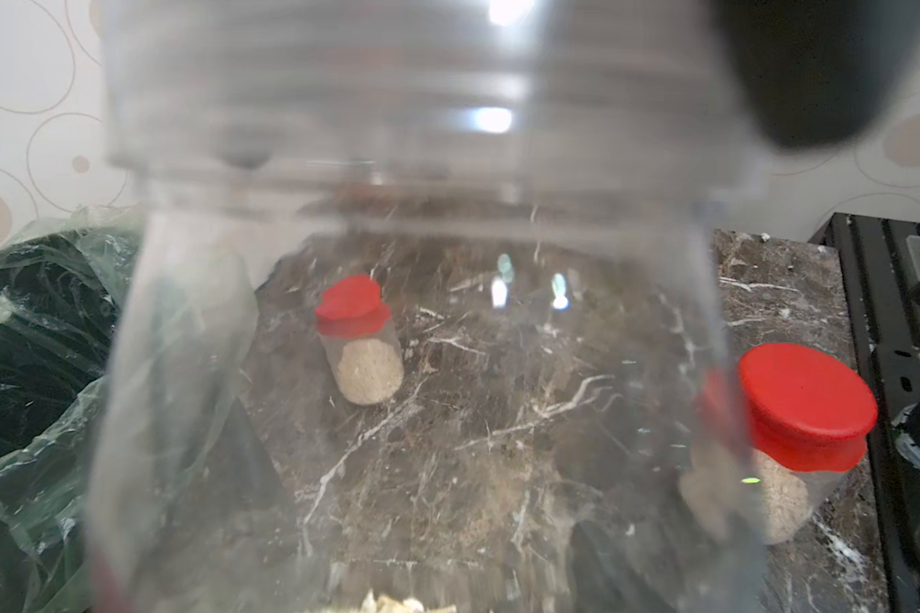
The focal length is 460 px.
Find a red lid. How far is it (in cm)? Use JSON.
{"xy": [812, 407], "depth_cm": 25.7}
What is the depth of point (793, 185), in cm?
57.0
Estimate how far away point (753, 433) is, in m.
0.275
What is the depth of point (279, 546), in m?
0.312
